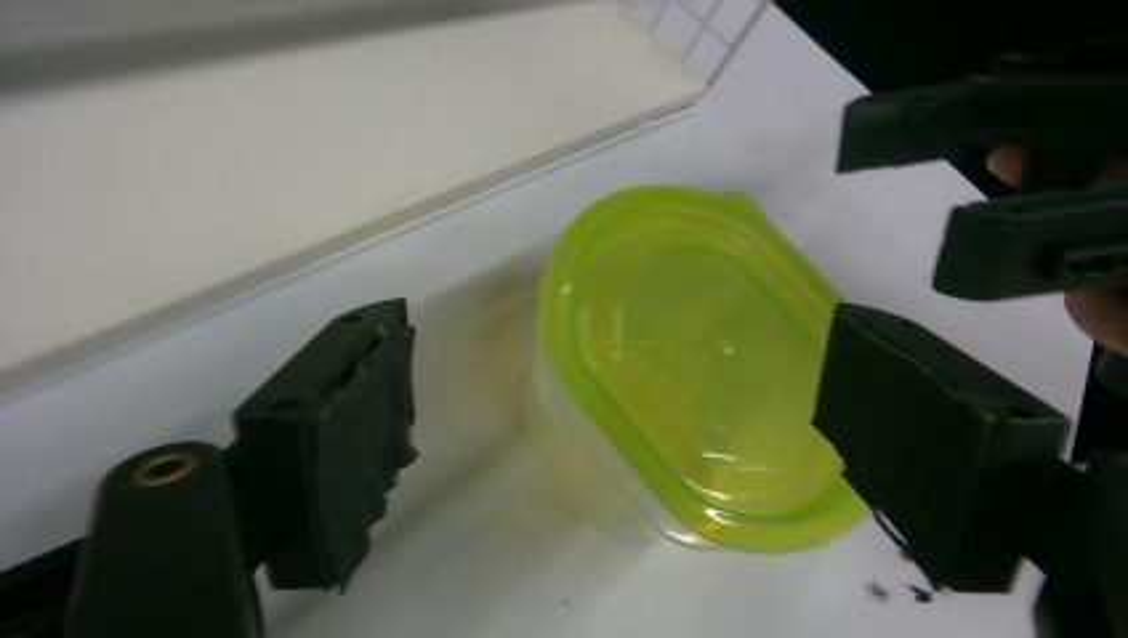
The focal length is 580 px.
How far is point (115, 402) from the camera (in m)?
0.144
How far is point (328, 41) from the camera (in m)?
0.220
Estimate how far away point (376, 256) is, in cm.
19.6
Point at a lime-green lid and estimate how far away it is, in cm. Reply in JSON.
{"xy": [687, 304], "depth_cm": 15.9}
